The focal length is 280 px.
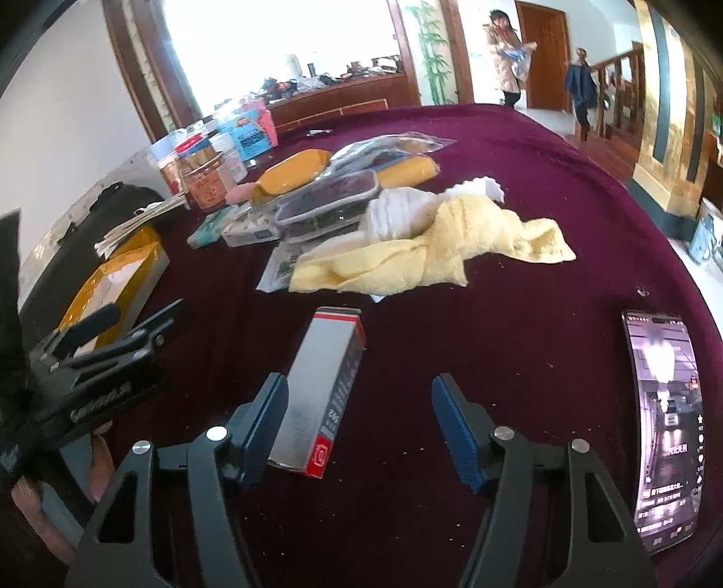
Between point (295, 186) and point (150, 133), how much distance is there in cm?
175.1

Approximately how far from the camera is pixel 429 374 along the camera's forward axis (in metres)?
0.15

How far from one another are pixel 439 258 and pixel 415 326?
0.05 meters

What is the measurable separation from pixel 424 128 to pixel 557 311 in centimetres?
46.9

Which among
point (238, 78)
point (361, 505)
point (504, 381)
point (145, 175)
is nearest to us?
point (361, 505)

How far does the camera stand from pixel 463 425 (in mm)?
78

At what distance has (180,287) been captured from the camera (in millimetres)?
272

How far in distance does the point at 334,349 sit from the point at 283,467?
2.62 inches

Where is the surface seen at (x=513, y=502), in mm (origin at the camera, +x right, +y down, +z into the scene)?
(35, 46, 44)

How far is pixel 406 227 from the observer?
0.19 m

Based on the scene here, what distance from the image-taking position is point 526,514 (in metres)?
0.04

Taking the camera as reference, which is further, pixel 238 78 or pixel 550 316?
pixel 238 78

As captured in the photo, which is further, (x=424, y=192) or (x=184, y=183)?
(x=184, y=183)

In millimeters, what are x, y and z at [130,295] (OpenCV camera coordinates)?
(-275, -10, 247)

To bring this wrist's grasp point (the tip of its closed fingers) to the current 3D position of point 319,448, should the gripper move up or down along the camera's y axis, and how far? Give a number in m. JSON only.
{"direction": "down", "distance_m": 0.032}

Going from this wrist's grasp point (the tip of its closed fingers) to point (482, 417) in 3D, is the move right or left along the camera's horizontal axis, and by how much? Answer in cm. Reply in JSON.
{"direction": "right", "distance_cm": 3.9}

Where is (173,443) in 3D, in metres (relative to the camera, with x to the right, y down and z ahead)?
(-0.133, 0.099, 0.145)

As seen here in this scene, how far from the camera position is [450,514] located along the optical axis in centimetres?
9.7

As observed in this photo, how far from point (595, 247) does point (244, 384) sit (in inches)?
11.99

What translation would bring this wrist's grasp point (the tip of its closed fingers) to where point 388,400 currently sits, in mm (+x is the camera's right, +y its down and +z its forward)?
(14, 16, 16)

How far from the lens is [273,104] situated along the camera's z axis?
3.271 ft

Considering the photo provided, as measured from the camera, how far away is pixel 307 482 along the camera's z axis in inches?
4.77

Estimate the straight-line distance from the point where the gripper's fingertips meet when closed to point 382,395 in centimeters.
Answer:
2.5

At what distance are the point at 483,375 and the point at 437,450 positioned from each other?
4.9 centimetres

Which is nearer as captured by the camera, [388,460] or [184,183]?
[388,460]

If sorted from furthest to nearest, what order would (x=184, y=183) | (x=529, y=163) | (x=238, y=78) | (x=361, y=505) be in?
(x=238, y=78) > (x=184, y=183) > (x=529, y=163) > (x=361, y=505)

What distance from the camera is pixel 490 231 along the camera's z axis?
0.547ft
